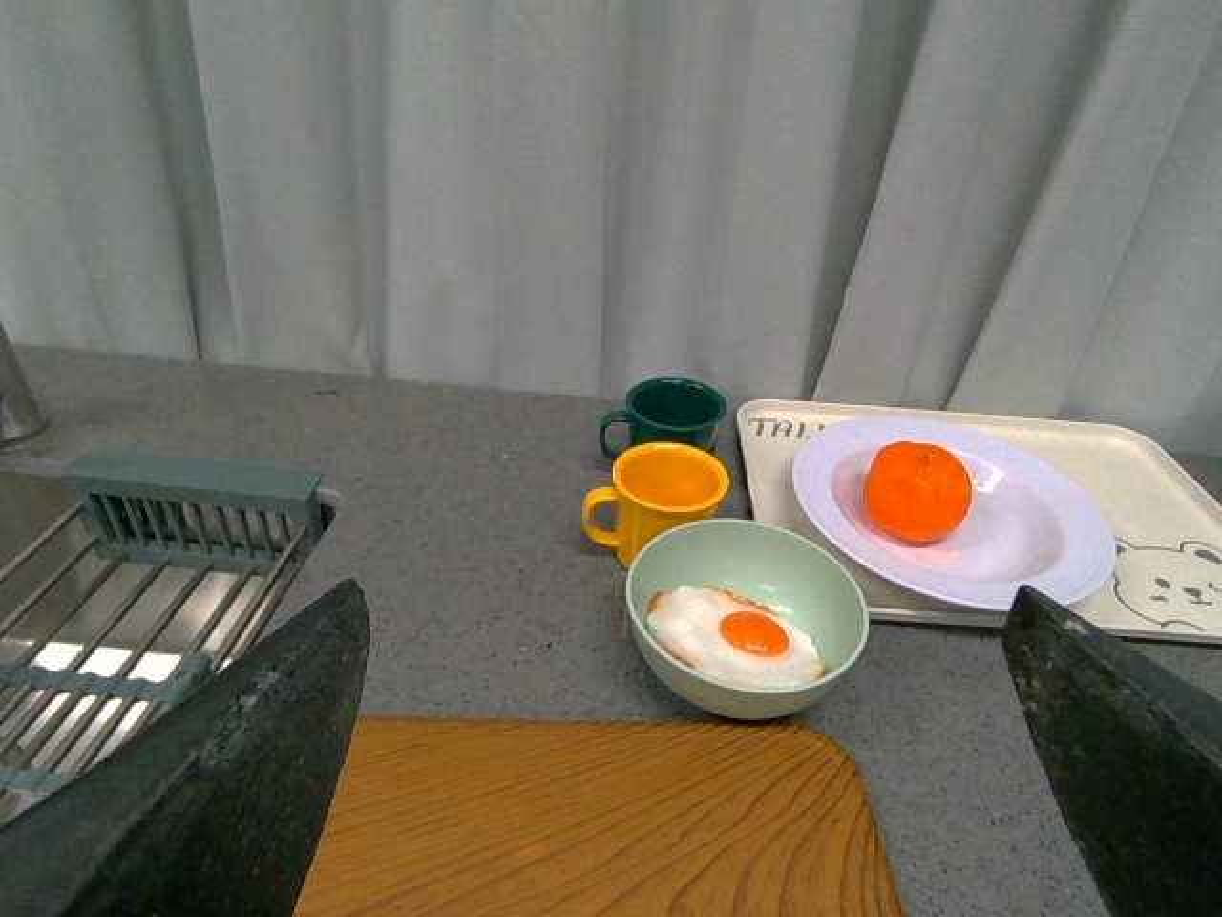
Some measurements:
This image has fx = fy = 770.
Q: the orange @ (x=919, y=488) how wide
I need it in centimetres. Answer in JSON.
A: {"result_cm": 7}
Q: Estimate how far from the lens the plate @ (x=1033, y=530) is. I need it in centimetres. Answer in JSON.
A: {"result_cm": 58}
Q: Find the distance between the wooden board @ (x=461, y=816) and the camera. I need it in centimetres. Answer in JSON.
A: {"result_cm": 35}
